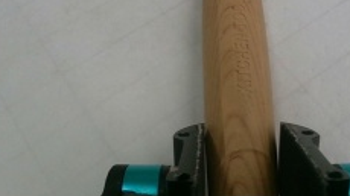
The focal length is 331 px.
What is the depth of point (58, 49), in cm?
13.1
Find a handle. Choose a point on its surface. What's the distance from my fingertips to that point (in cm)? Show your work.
Where the fingertips would meet: at (233, 165), depth ≈ 11.2 cm
Handle: at (239, 72), depth ≈ 9.2 cm
Forward = object depth - fingertip depth = 9.2 - 11.2 = -2.0 cm
Right of the fingertips ≈ 0.0 cm
Down from the fingertips ≈ -2.7 cm
Total distance = √(forward² + right² + down²) = √((-2.0)² + 0.0² + (-2.7)²) = 3.4 cm
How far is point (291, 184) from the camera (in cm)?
8.4
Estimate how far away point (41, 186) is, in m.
0.114
